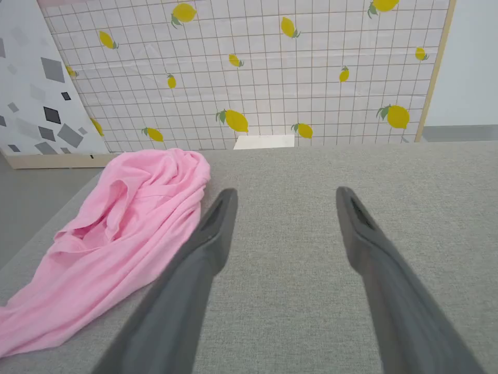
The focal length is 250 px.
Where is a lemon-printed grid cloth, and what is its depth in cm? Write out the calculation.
Pixel: (201, 71)
Edge pixels: (70, 76), (430, 76)
Size in the image = 430 - 70 = 360 px
Actual size ≈ 121.8 cm
Distance = focal length × actual size / size in the image = 250 × 121.8 / 360 = 84.6 cm
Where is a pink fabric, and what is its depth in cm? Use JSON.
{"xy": [115, 245], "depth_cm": 23.5}
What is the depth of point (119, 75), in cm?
85.9
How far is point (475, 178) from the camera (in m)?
0.336
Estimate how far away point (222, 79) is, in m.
0.851
